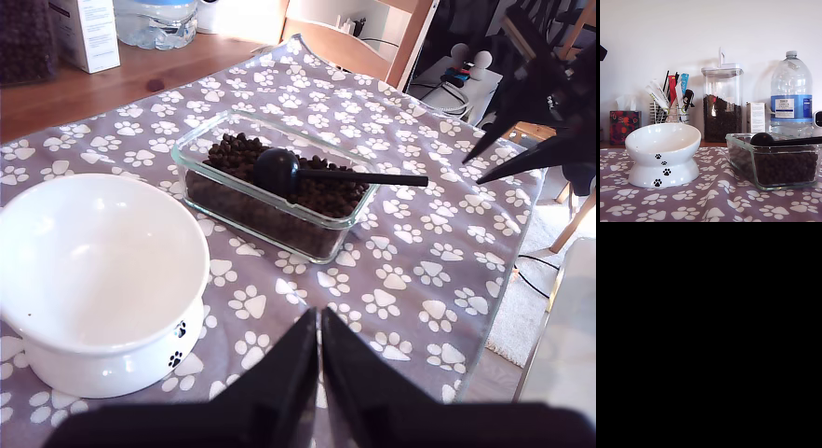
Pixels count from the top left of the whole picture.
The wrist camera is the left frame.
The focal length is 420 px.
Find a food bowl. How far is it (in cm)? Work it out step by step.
Pixel: (97, 281)
Endpoints: (104, 174), (104, 398)
Size in the image = 398 - 174 = 224 px
Physical size ≈ 15.1 cm
Distance = focal length · physical size / size in the image = 420 · 15.1 / 224 = 28.3 cm
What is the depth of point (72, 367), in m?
0.257
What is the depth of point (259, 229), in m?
0.392
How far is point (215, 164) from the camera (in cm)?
41.8
